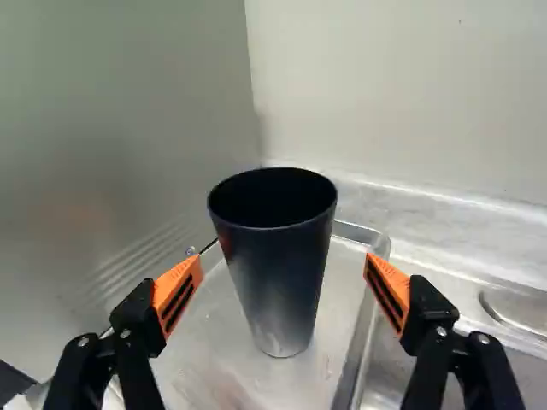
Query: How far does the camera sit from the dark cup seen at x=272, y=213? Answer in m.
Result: It's about 0.190 meters away.
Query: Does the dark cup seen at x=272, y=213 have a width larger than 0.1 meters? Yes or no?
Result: No.
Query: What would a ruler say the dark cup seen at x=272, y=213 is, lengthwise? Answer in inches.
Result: Looks like 5.8 inches.
